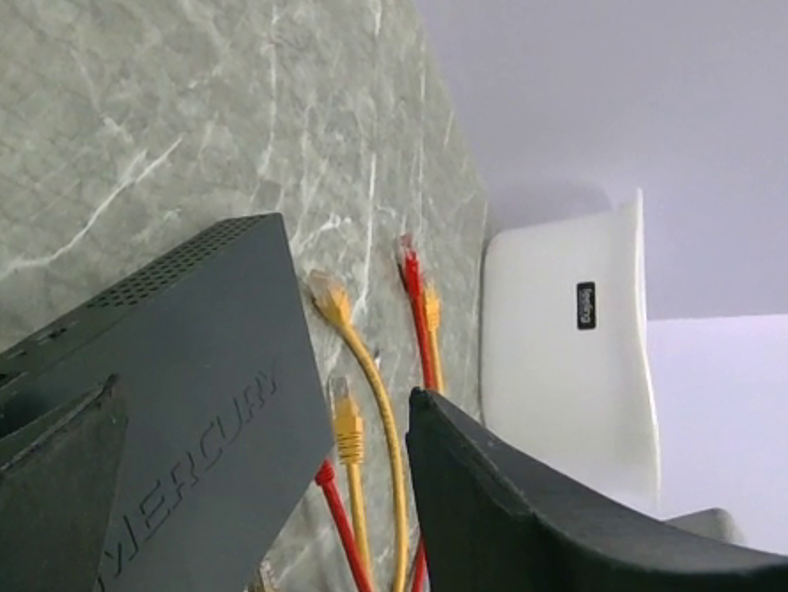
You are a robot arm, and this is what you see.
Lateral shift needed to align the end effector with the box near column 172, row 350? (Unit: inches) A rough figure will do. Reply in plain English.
1 inch left or so.
